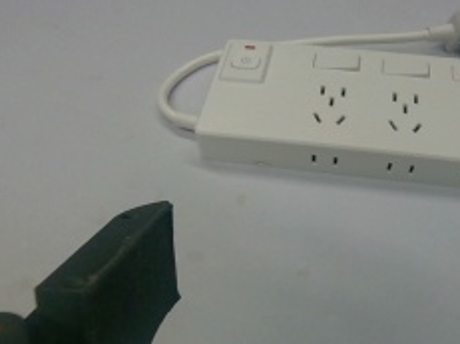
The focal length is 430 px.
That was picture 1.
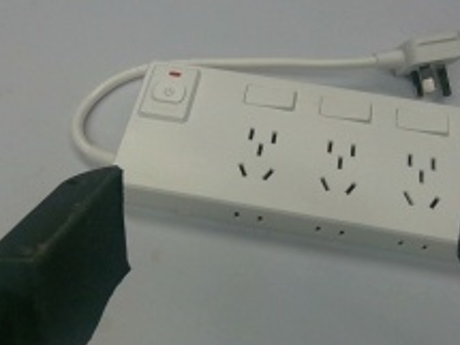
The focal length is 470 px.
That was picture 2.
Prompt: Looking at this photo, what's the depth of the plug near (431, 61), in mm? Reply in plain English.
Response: It's roughly 274 mm from the lens.

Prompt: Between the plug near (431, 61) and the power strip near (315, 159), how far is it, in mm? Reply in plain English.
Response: Just about 99 mm.

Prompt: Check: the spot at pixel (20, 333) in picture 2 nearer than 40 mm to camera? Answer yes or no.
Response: no

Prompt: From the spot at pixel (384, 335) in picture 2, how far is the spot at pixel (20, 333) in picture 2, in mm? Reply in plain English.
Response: roughly 203 mm

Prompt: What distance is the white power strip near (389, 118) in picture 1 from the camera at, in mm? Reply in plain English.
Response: Looks like 243 mm.

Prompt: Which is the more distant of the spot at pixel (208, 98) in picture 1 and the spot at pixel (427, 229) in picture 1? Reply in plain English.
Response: The more distant is the spot at pixel (208, 98) in picture 1.

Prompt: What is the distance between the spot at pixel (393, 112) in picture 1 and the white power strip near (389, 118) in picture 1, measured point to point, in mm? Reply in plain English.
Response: roughly 5 mm

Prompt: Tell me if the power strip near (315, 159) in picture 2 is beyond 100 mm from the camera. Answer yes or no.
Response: yes

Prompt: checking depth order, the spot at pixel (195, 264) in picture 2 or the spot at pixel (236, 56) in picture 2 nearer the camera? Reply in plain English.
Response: The spot at pixel (195, 264) in picture 2 is nearer.

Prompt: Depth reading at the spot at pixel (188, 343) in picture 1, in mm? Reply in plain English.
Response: Maybe 207 mm.

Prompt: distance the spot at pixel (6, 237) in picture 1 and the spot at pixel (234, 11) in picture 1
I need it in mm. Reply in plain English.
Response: I get 237 mm.

